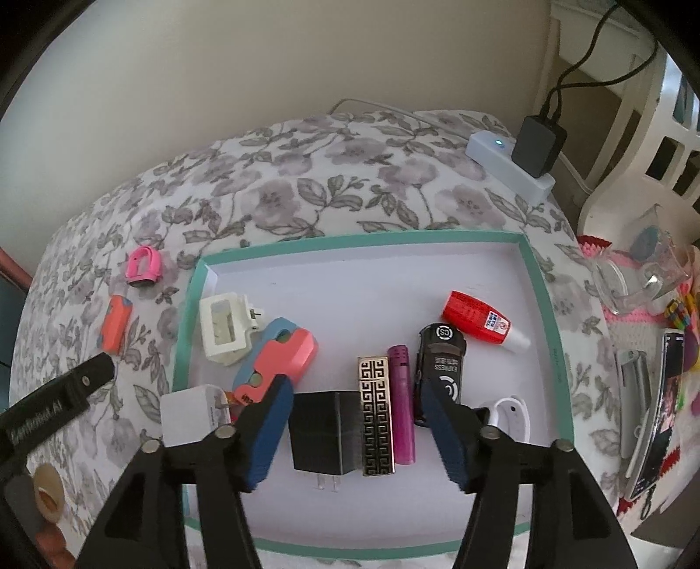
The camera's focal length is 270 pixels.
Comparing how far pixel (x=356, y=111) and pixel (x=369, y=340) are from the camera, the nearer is pixel (x=369, y=340).
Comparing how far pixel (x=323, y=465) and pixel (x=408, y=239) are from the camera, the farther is pixel (x=408, y=239).
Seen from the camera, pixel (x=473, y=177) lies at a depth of twenty-seven centimetres.
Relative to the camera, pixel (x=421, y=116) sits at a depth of thirty-three centimetres.
